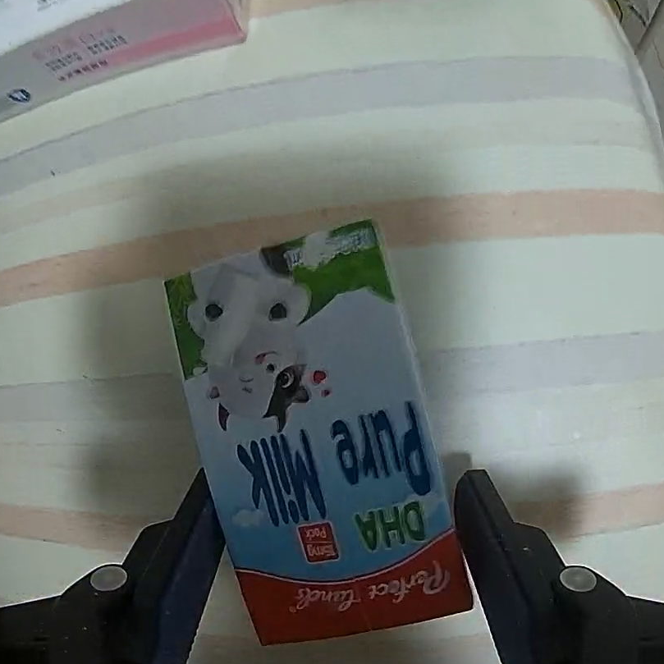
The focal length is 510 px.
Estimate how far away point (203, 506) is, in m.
0.099
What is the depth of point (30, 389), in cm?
15.1
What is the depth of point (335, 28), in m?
0.143
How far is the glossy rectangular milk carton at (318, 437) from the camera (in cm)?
10.4
